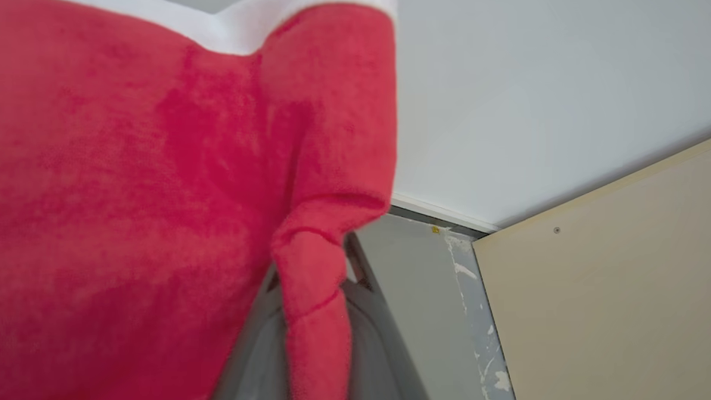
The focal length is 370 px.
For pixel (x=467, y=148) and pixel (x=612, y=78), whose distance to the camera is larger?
Pixel (x=467, y=148)
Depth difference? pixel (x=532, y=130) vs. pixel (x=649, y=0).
0.190m
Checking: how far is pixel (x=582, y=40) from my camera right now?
0.505m
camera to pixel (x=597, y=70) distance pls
0.548m
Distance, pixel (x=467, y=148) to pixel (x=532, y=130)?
0.116m
